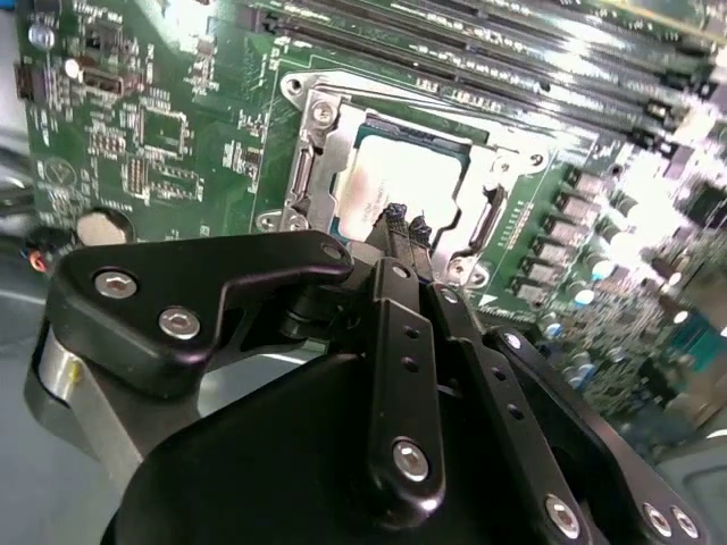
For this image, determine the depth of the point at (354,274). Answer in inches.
It's 4.7 inches away.
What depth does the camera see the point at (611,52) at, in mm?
That's 149 millimeters.
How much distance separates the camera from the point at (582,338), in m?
Roughly 0.215 meters.
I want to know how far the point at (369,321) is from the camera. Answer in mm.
96 millimeters, roughly.
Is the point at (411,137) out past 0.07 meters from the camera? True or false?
True
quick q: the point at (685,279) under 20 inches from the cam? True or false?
True
